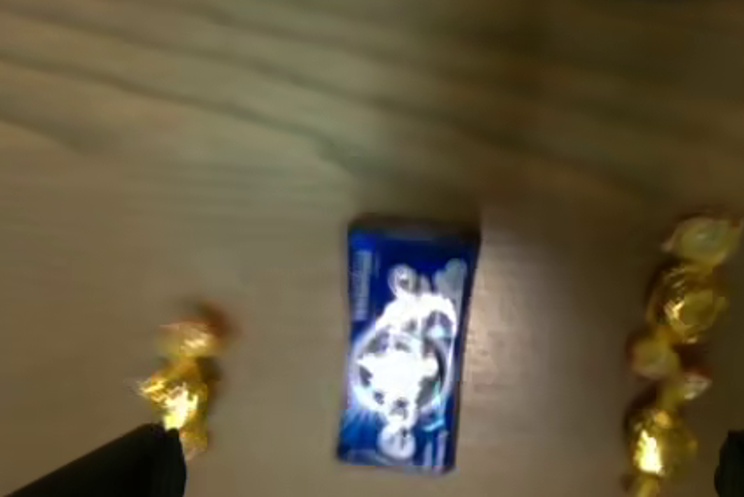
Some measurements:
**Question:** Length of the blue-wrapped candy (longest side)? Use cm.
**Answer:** 8.0 centimetres.

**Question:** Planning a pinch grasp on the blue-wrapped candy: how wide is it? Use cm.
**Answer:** 3.6 centimetres.

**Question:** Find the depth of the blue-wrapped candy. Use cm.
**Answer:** 17.4 centimetres.

